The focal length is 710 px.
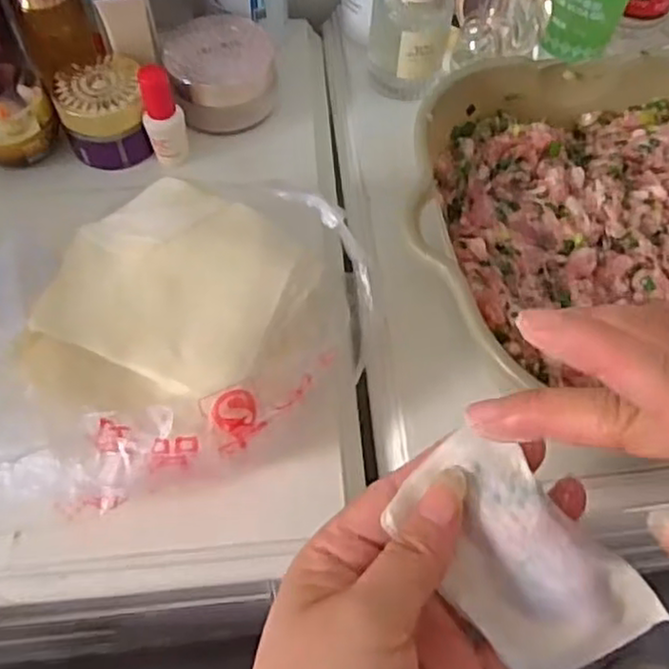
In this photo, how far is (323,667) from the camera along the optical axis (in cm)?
21.0

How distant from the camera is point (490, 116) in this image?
15.48 inches

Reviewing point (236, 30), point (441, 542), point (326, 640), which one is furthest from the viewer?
point (236, 30)

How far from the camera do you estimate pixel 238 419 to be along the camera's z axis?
313 millimetres

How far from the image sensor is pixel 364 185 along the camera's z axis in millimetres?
435

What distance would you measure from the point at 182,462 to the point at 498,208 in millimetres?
200

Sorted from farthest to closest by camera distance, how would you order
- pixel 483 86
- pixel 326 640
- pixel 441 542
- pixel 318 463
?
pixel 483 86 → pixel 318 463 → pixel 441 542 → pixel 326 640

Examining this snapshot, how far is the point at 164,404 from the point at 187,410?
1.0 centimetres

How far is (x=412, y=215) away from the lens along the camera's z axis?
1.044ft

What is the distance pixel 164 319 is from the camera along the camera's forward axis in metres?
0.321

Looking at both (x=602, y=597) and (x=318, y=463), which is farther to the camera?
(x=318, y=463)

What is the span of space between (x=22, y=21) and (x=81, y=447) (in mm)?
265

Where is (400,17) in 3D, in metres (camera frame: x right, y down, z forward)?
(0.042, -0.204, 0.430)

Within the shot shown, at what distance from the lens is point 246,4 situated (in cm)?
44.2

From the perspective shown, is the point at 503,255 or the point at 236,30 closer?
the point at 503,255

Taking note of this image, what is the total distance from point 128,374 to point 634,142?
30.5 centimetres

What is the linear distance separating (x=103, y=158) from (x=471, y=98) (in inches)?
8.80

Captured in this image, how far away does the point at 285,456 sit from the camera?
327 mm

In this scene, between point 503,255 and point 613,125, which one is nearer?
point 503,255

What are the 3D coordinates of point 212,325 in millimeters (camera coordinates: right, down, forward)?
(-54, -5, 324)

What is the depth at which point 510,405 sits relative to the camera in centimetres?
22.6

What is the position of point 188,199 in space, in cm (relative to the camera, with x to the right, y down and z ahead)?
(-7.2, -6.7, 34.6)

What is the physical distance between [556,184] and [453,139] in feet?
0.209
